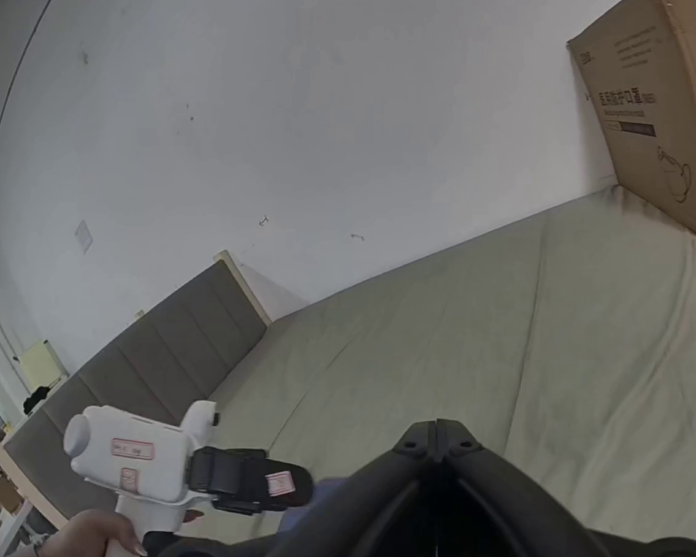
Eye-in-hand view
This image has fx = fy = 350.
The range from the camera to the surface at x=153, y=413 is 967 mm.
The range from the camera to the surface at x=570, y=247 is 687 mm.
The range from the camera to the surface at x=557, y=46 is 754 mm.
The range from the camera to the surface at x=534, y=219 is 958 mm.
The range from the camera to the surface at x=354, y=168 is 1164 mm.
